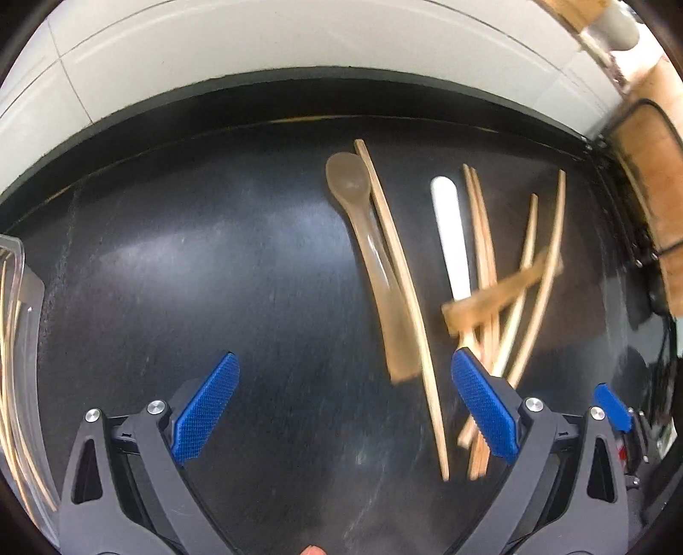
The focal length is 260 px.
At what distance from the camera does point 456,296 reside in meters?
0.143

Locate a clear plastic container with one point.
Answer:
(21,362)

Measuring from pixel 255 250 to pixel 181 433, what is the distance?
0.313ft

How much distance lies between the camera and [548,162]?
22.3cm

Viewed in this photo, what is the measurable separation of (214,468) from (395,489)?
0.099 m

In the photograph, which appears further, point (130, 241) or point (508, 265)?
point (508, 265)

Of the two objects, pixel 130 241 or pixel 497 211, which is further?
pixel 497 211

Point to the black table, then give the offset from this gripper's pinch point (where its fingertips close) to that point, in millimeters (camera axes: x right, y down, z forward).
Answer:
[213, 277], offset (-65, -35, -8)

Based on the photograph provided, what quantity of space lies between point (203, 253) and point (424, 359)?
0.129m

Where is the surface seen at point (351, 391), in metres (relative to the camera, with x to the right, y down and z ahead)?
(0.005, 0.056, 0.121)

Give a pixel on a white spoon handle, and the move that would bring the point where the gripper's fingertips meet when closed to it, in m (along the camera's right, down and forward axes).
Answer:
[450,239], offset (0.068, -0.059, 0.021)

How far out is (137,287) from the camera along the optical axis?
112 millimetres

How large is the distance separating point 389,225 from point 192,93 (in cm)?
15.9

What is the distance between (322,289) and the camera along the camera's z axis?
5.20 inches

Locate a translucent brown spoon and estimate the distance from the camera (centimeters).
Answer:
[367, 247], 14.0 centimeters

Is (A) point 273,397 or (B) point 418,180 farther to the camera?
(B) point 418,180

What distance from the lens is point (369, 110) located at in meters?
0.173

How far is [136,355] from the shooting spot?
0.339ft

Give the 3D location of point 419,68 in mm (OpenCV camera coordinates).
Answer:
(66, -176, 161)

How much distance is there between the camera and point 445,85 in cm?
16.9

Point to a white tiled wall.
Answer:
(256, 46)

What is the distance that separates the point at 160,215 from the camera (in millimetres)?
125
